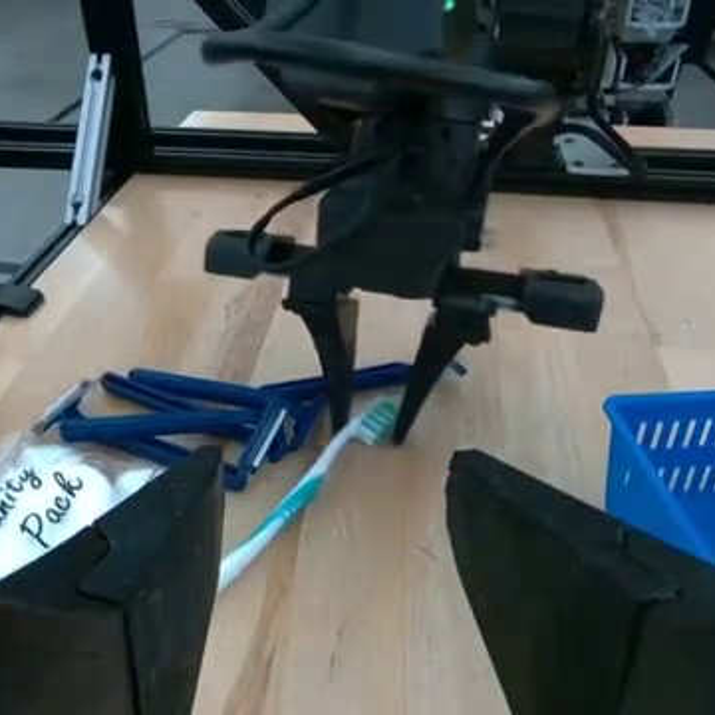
What is the current distance between the fingertips and the blue-and-white toothbrush at (370, 428)? I need it in mm. Reply in plain English.
232 millimetres away.
